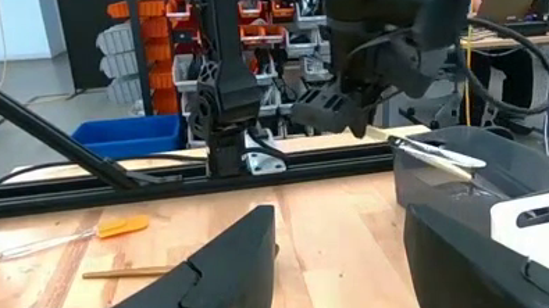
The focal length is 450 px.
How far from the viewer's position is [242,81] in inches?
23.25

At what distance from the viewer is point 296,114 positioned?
426 mm

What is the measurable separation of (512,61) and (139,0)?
227.1 cm

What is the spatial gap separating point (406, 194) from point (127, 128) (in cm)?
203.7

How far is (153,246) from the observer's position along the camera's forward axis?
0.527 metres

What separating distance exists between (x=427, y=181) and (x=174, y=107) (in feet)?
7.556

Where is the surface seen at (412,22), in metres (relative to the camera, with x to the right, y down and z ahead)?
(0.106, -0.101, 0.340)

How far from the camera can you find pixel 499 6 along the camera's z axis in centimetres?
259.5

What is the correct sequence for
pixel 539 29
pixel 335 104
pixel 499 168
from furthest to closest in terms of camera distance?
1. pixel 539 29
2. pixel 499 168
3. pixel 335 104

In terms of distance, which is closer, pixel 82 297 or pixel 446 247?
pixel 446 247

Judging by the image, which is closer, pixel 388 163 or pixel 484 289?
pixel 484 289

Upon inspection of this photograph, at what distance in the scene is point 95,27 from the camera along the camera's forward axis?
401.9 cm

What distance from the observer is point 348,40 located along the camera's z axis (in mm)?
404

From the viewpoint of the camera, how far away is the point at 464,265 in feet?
0.245

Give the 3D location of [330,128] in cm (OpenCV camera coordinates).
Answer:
(5.1, -2.4, 41.1)

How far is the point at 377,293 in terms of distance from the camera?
1.395 feet

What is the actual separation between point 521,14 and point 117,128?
245.3cm

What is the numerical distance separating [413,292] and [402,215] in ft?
0.478

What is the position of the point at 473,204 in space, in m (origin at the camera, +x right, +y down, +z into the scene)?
(0.201, 0.051, 0.445)

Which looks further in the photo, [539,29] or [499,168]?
[539,29]

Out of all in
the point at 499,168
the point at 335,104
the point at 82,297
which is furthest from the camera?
the point at 499,168

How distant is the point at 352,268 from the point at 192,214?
0.760 feet

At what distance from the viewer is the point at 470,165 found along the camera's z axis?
0.519m
